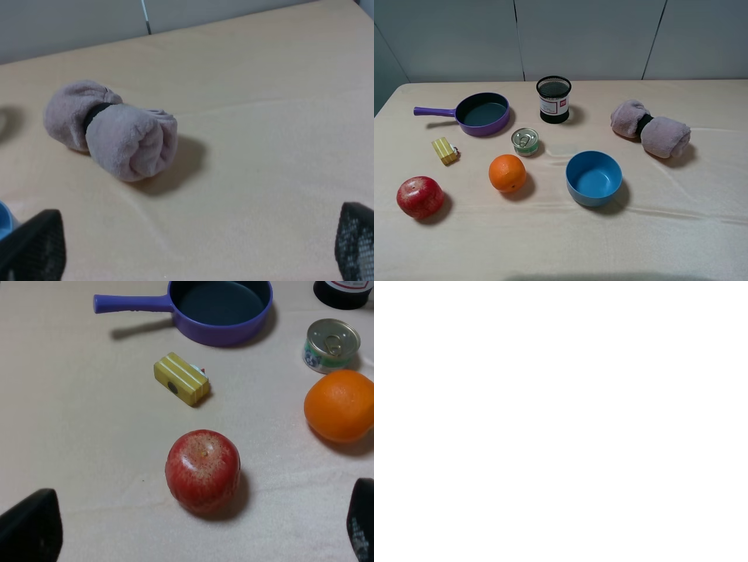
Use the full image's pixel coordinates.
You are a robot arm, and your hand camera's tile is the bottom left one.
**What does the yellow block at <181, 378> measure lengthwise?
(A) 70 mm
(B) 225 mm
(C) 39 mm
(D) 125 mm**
(A)

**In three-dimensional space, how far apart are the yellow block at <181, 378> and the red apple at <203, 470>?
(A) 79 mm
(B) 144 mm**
(B)

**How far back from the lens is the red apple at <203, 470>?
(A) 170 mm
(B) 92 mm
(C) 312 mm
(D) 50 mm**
(C)

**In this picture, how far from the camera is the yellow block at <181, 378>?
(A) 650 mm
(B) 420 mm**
(B)

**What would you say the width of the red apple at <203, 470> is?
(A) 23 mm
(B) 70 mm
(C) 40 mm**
(B)

